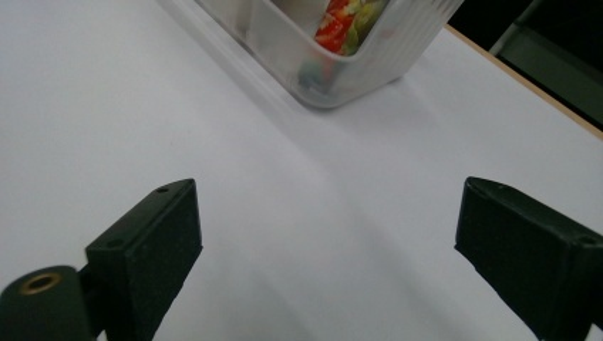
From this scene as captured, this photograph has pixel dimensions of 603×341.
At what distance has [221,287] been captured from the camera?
0.142 meters

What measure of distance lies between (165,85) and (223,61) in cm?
5.0

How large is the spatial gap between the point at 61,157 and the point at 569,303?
0.672 ft

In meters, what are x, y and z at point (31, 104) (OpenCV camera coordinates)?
(-0.150, -0.037, 0.171)

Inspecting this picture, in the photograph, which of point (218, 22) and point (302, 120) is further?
point (218, 22)

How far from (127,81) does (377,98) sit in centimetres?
18.6

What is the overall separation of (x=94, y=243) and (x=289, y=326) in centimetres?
10.3

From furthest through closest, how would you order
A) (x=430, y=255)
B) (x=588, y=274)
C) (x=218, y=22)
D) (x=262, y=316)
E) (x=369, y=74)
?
(x=218, y=22) → (x=369, y=74) → (x=430, y=255) → (x=262, y=316) → (x=588, y=274)

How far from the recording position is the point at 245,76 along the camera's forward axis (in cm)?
23.1

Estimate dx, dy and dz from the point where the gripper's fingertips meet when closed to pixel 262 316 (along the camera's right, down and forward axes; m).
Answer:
(-0.026, 0.059, 0.027)

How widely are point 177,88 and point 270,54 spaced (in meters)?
0.070

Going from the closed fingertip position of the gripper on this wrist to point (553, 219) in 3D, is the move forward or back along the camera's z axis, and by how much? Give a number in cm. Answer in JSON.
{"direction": "back", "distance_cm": 4.2}

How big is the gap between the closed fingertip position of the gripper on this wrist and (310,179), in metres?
0.079

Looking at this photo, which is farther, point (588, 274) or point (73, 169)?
point (73, 169)

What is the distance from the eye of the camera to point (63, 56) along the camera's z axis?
19.6 centimetres

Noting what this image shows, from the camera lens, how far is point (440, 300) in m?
0.167

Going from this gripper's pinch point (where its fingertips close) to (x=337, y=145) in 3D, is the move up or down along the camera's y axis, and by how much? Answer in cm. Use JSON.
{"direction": "up", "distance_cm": 2.4}

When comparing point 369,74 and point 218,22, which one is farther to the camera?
point 218,22

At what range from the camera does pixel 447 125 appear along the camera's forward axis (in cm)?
26.3

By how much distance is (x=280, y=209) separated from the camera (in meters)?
0.173

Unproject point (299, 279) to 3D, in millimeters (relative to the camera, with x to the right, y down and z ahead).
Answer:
(-1, 54, 153)

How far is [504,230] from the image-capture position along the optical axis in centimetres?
7.8

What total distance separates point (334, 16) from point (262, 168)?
4.42 inches

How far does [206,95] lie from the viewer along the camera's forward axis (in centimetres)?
21.0

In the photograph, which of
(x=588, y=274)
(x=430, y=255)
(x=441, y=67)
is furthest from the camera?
(x=441, y=67)

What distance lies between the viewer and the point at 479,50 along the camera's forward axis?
1.394 feet

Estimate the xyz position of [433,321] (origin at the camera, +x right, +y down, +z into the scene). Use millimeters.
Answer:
(68, 78, 158)
